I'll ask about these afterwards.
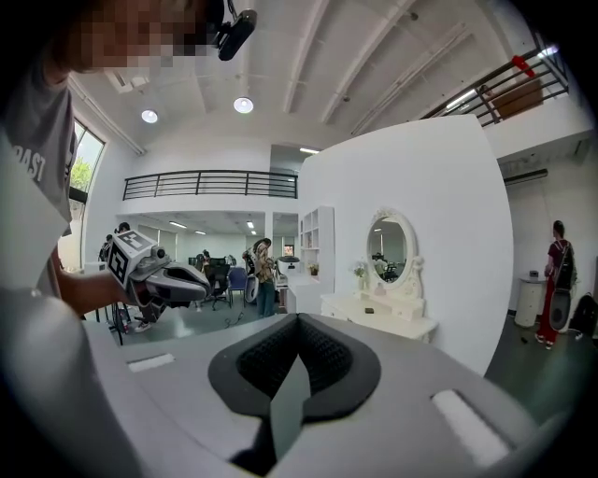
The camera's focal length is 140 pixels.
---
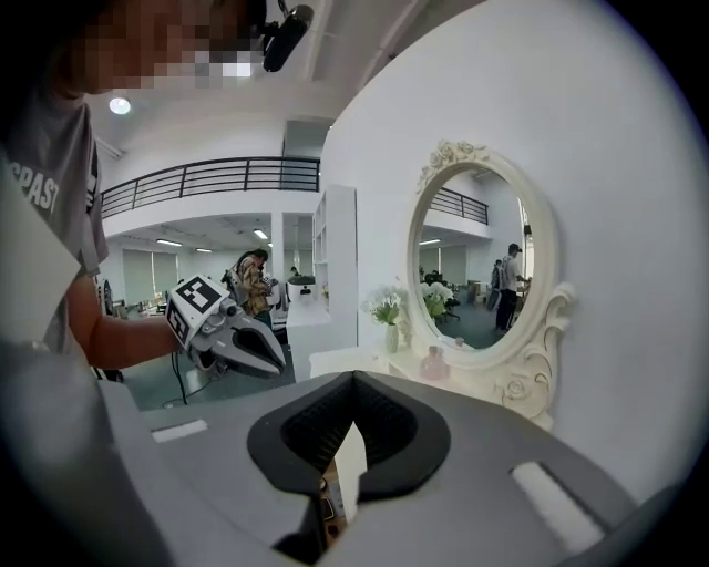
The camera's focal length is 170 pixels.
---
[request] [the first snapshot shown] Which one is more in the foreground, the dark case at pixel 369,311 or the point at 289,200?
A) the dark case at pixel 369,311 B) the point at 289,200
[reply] A
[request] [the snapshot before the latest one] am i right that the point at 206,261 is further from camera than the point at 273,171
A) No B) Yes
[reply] A
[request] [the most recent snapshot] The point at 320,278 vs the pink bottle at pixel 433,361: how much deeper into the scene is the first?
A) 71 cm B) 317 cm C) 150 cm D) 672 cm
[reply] C
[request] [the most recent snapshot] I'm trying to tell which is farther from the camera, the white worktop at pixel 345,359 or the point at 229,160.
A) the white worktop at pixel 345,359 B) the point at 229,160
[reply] B
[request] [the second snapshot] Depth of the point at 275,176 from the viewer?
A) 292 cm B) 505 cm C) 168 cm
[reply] A
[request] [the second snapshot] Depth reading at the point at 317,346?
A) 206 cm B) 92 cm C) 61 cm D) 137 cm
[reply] D
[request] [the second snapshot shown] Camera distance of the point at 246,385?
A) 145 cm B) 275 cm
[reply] A
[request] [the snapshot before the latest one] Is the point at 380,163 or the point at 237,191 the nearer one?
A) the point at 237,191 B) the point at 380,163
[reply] B
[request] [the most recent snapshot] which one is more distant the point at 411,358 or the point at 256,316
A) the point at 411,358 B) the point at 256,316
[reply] B
